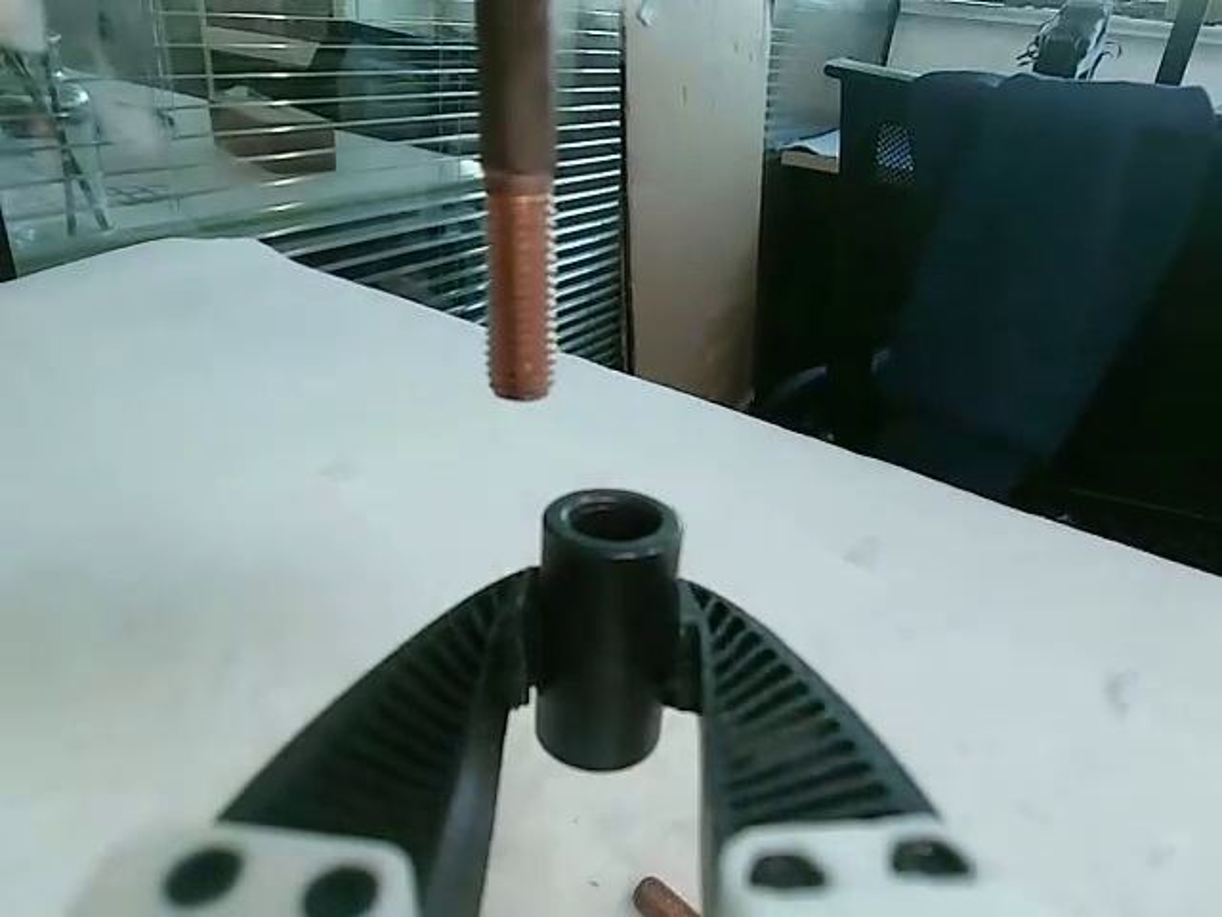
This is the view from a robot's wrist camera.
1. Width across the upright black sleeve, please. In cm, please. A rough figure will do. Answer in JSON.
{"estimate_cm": 2}
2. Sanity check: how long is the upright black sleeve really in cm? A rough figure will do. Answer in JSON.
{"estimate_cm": 4}
